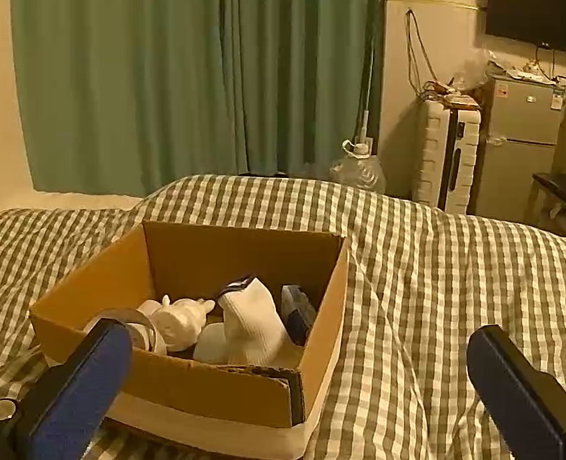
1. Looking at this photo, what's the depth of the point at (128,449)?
28.3 centimeters
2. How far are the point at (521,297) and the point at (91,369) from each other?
47.7 centimeters
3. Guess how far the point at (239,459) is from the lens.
26.2 centimeters
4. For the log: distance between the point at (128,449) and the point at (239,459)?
9.7 centimeters
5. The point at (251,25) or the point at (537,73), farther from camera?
the point at (251,25)
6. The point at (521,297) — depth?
42.9 centimeters
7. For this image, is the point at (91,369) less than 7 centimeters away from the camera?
no
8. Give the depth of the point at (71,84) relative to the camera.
111.0 centimeters
